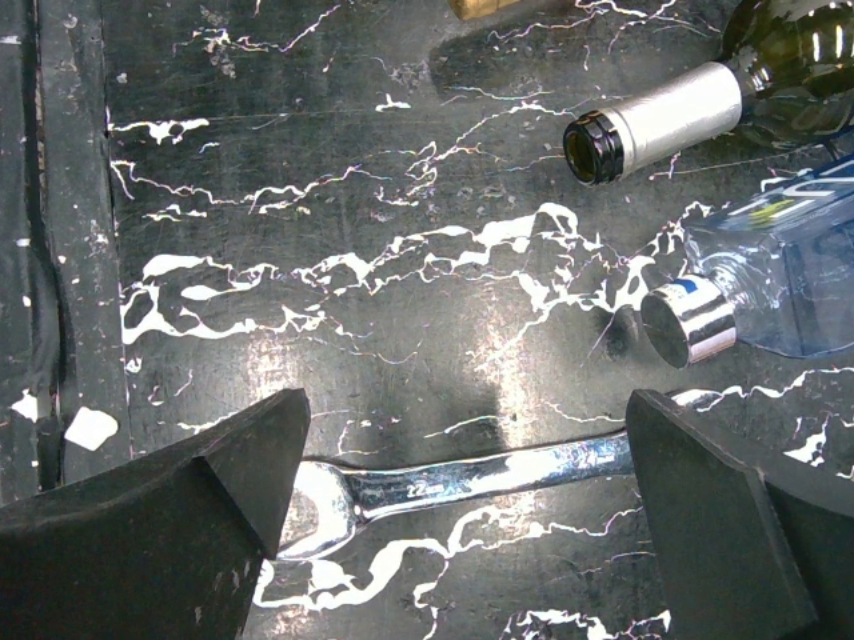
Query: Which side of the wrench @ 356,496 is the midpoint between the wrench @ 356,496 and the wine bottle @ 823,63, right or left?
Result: right
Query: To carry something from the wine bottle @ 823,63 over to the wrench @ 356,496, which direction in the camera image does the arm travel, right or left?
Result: left
